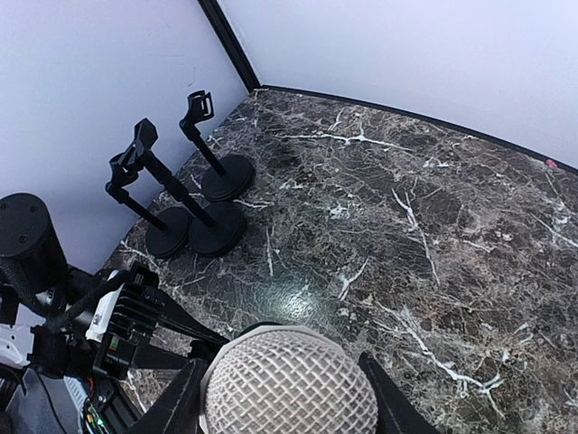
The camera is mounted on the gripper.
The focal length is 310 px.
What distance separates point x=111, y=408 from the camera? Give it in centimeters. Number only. 41.7
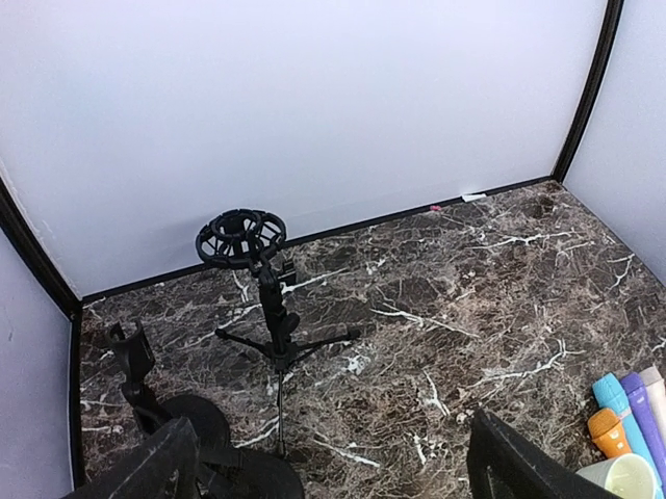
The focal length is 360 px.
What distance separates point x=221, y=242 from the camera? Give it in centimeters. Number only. 34.9
